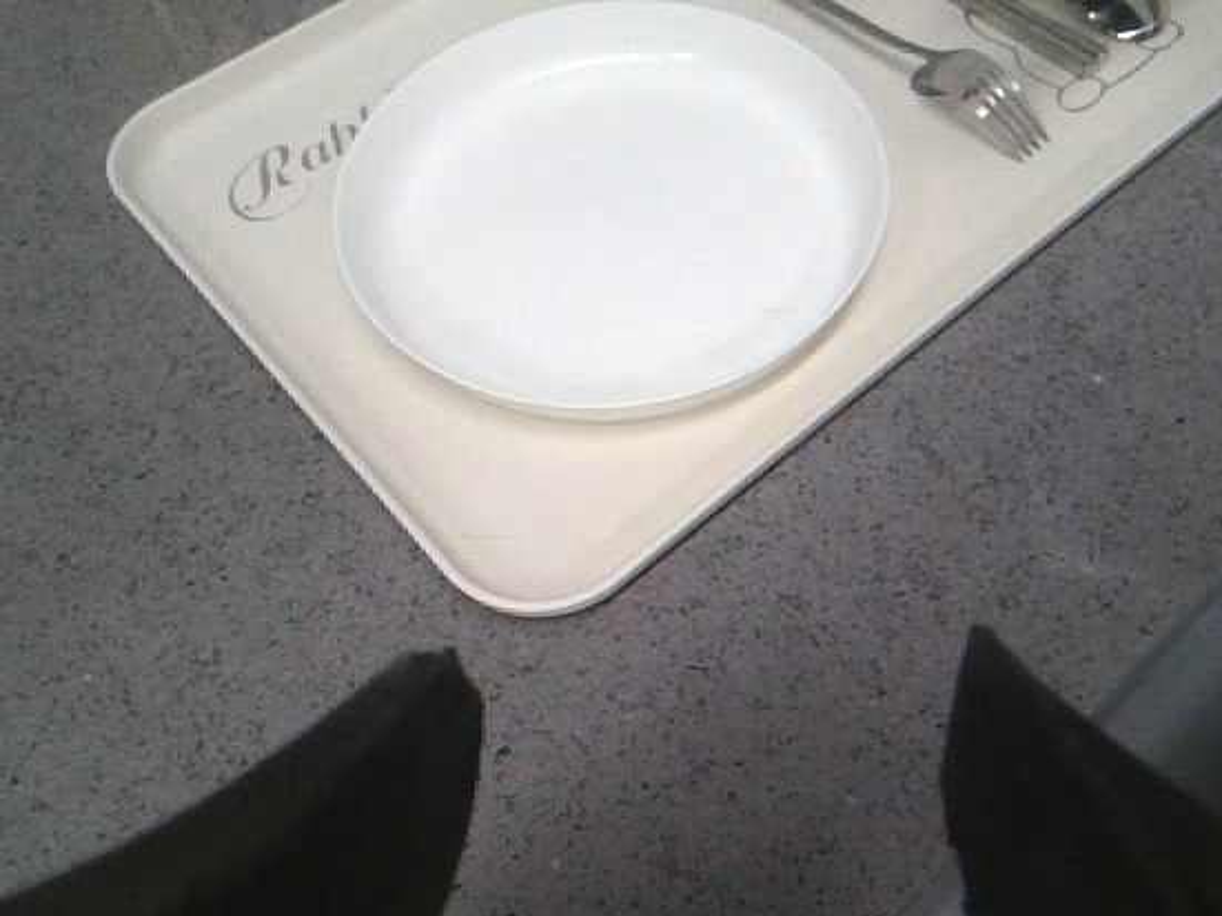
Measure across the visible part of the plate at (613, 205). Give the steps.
Actual span ≈ 18.3 cm
Edges: (335, 209), (886, 209)
Span in pixels = 886 − 335 = 551 px
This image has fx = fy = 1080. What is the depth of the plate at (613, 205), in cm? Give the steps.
Depth = focal length × actual span ÷ span in pixels = 1080 × 18.3 ÷ 551 = 35.9 cm
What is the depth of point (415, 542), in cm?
32.2
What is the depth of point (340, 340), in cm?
35.9
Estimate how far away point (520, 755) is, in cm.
28.9
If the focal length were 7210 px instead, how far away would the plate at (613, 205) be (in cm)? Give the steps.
Depth = focal length × actual span ÷ span in pixels = 7210 × 18.3 ÷ 551 = 239.5 cm
